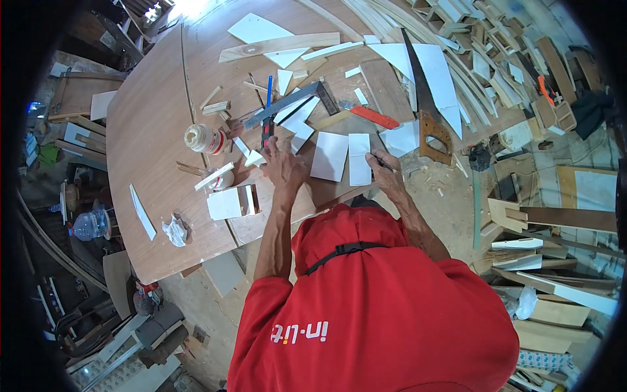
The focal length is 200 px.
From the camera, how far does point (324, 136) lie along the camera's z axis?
519 millimetres

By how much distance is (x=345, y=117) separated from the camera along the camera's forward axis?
0.512 metres

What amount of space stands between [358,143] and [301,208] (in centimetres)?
23.7

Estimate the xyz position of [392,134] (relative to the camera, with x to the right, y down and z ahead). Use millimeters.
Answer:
(186, -189, 510)

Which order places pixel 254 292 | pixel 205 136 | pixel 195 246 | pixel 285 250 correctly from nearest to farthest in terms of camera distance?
pixel 254 292
pixel 285 250
pixel 205 136
pixel 195 246

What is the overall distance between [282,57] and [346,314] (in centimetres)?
68.3

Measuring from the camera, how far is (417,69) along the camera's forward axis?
1.498 feet

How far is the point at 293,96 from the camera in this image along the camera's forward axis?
52.3 cm

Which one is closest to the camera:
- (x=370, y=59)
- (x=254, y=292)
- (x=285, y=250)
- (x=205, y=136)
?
(x=254, y=292)

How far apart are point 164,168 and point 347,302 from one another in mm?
778

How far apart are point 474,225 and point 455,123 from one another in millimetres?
1196

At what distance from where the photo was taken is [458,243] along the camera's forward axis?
1336mm

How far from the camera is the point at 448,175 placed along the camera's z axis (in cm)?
126.2

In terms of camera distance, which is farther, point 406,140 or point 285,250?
point 406,140

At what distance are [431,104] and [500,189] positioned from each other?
1447 mm

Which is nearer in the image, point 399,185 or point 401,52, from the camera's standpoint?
point 399,185

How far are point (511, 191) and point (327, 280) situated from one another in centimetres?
186.6

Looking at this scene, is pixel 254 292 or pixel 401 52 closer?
pixel 254 292

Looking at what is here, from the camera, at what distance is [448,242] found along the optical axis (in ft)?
4.414

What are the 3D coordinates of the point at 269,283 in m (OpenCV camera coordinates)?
(-0.104, 0.153, 0.347)

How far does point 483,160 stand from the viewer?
1.164m

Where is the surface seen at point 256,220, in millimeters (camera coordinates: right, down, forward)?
(-205, 52, 579)

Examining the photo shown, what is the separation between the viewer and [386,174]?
40.9 centimetres
